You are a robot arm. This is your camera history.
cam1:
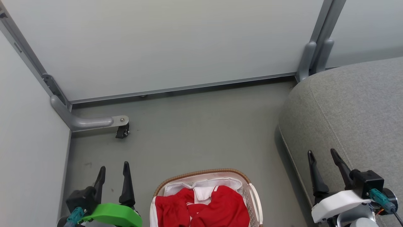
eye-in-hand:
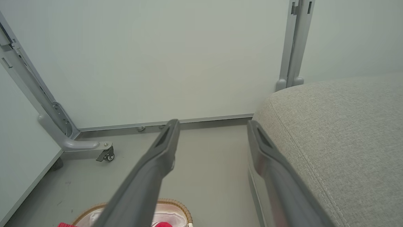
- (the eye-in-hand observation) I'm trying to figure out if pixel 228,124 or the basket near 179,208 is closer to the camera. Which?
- The basket near 179,208.
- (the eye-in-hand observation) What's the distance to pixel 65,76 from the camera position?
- 669 mm.
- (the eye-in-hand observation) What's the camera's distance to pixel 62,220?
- 554 mm.
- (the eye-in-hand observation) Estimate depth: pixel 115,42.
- 594 mm.
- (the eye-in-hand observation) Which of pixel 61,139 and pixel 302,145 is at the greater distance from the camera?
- Pixel 61,139.
